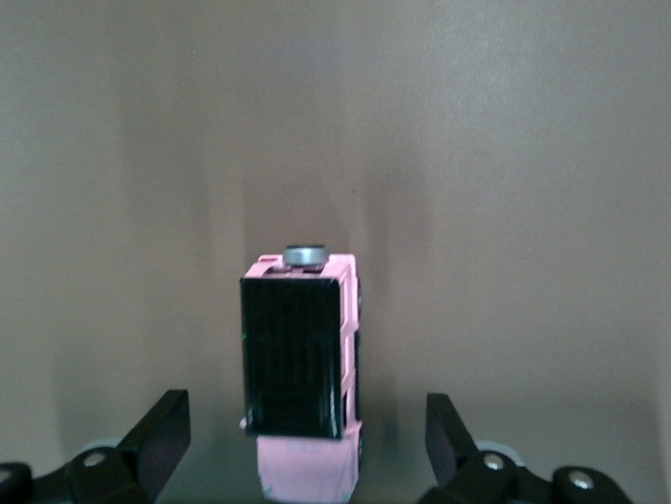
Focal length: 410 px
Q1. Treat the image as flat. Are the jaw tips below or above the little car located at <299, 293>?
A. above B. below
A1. B. below

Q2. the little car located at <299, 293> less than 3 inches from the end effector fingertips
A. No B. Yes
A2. B. Yes

